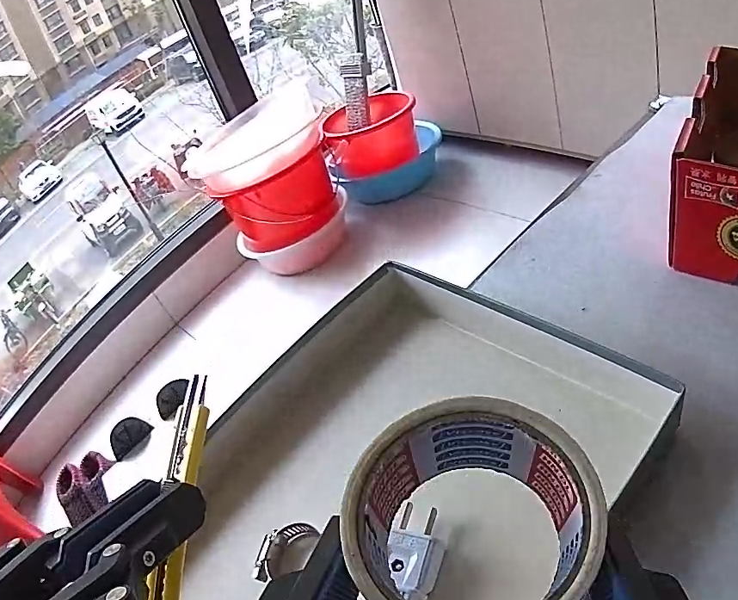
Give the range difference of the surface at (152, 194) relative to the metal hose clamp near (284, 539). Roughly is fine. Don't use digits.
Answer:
one hundred twenty centimetres
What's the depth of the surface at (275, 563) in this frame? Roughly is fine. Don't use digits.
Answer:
twenty-four centimetres
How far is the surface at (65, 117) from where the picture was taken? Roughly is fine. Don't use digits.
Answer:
one hundred twenty centimetres
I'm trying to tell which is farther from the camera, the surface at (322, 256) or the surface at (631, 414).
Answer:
the surface at (322, 256)
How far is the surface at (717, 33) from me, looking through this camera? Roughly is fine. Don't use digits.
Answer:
eighty centimetres
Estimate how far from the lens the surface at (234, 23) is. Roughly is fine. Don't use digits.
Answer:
one hundred thirty-six centimetres
